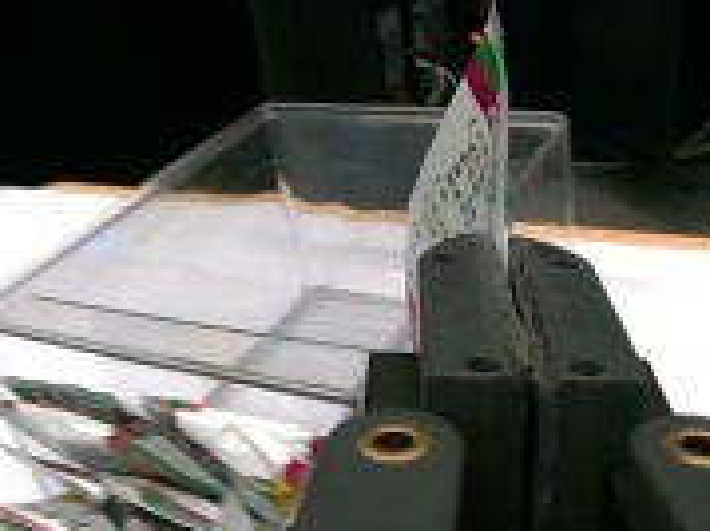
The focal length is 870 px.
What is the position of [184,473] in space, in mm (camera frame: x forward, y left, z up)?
(263, 50, -63)

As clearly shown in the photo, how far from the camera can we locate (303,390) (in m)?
0.227

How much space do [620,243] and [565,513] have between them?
0.415 m

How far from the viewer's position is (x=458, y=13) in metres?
2.032

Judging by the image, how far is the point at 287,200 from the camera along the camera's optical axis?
44.8 cm

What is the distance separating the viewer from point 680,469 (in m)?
0.067

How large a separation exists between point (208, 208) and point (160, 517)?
18.1 cm

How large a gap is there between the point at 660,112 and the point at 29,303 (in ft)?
5.122

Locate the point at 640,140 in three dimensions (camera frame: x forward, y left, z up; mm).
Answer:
(1728, -588, 256)

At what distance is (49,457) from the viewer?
0.280 metres

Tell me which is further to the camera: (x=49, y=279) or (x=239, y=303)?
(x=239, y=303)

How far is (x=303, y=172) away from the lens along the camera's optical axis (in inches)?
17.10

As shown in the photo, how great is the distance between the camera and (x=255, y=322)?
17.41 inches

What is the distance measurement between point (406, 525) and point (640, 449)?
0.071ft

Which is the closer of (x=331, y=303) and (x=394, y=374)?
(x=394, y=374)

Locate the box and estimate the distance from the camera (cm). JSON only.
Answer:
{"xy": [267, 259], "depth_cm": 44.4}

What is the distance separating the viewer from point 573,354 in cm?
8.1

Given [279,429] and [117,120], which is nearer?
[279,429]
